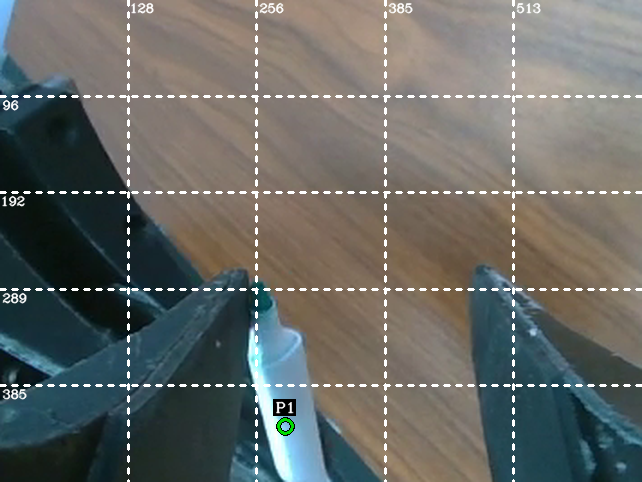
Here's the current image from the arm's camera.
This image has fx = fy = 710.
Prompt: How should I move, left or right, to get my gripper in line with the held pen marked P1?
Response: left

